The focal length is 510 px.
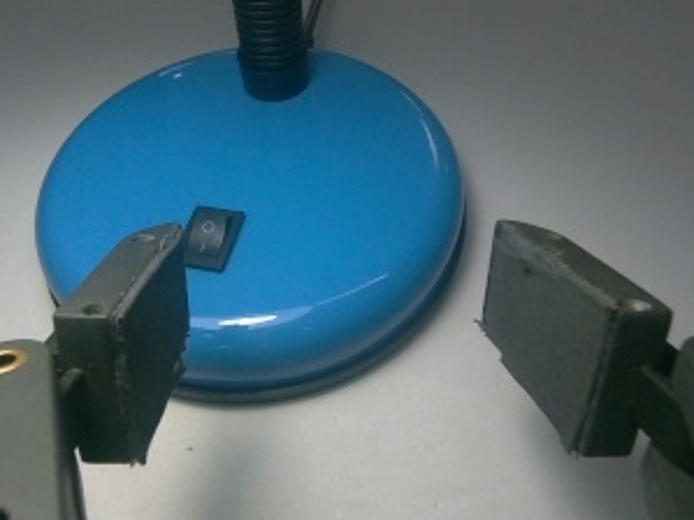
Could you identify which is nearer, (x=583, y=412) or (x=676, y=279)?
(x=583, y=412)

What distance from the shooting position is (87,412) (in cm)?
6.7

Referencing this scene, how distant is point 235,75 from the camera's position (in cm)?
18.0

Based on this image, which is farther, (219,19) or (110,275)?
(219,19)

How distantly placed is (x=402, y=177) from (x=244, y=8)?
7.2cm

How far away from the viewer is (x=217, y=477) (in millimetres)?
124

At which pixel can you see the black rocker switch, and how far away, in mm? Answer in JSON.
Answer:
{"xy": [217, 235], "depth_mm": 136}

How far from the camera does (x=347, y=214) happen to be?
14.5 cm

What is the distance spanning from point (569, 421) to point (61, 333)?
0.076 metres

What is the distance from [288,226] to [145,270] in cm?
6.7

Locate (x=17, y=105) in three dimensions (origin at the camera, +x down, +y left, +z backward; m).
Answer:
(-0.068, 0.145, -0.209)

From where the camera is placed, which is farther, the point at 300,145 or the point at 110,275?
the point at 300,145

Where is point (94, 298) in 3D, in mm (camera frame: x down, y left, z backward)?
(5, 36, -69)

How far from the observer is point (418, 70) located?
0.227 m

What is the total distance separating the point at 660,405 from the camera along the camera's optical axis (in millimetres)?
72

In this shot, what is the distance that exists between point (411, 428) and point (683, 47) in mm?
223

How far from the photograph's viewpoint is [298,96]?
0.174 meters

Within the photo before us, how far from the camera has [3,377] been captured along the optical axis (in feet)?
0.196
